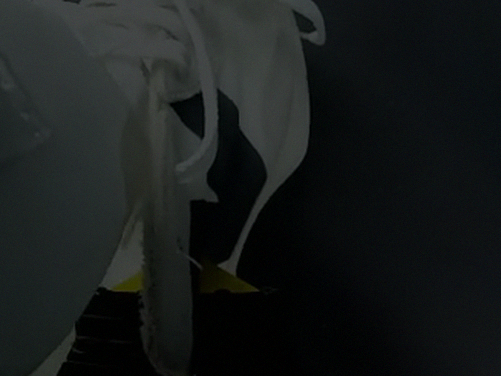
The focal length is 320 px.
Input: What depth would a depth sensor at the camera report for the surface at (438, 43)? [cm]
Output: 20.7 centimeters
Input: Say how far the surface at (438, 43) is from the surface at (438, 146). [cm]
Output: 8.4 centimeters
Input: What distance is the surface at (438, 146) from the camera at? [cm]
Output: 19.7 centimeters
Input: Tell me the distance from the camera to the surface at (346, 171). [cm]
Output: 19.9 centimeters
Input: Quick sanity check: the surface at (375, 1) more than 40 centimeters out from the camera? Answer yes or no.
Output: no
